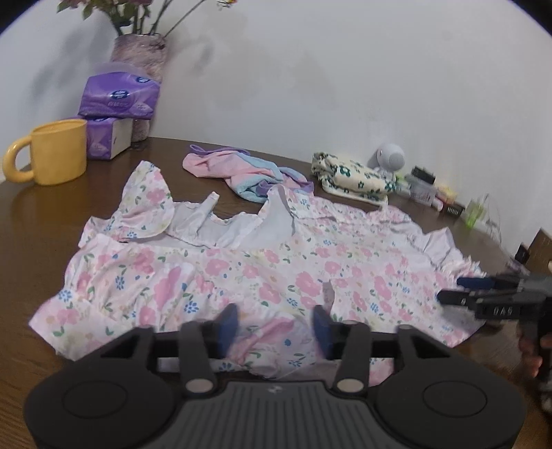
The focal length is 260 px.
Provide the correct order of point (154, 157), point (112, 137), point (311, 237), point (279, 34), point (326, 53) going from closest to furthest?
point (311, 237) < point (112, 137) < point (154, 157) < point (279, 34) < point (326, 53)

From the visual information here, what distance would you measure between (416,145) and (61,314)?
0.894 m

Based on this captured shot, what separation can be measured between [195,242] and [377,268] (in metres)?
0.193

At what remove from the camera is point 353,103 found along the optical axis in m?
0.586

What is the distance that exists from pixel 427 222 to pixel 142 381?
0.629 m

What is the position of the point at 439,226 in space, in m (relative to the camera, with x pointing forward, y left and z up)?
(0.549, -0.410, 0.060)

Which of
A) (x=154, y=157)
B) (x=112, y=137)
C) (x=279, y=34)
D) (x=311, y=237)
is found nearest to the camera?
(x=311, y=237)

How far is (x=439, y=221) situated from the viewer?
1.956 ft

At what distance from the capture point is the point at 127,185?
0.215 meters

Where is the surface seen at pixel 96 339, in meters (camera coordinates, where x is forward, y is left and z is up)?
(0.115, 0.104, -0.052)

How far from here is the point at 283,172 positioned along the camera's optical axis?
438 millimetres

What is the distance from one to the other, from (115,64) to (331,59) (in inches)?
19.70

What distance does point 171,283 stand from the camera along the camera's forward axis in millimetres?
173

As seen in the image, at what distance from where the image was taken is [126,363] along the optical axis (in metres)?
0.064

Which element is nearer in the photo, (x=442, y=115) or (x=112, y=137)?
(x=112, y=137)

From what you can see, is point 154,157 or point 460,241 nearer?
point 154,157

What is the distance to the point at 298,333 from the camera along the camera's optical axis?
0.165 m

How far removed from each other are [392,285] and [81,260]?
0.924 feet

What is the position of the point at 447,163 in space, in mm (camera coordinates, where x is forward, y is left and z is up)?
(735, -616, 312)

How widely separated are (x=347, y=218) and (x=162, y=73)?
1.772 feet

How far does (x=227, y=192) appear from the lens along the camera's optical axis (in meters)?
0.346

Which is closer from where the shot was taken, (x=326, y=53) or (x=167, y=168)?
(x=167, y=168)

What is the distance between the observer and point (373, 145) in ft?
2.187
